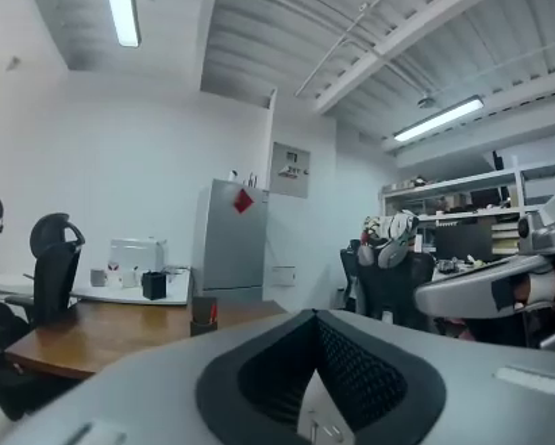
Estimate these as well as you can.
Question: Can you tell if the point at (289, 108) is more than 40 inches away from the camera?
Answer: Yep

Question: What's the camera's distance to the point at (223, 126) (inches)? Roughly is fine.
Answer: 87 inches

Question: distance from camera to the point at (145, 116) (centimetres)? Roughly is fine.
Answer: 188 centimetres

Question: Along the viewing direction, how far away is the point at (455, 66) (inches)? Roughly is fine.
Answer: 52 inches

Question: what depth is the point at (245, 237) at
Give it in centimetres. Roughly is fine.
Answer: 170 centimetres

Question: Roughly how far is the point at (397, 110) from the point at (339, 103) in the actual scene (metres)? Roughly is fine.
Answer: 0.86 metres

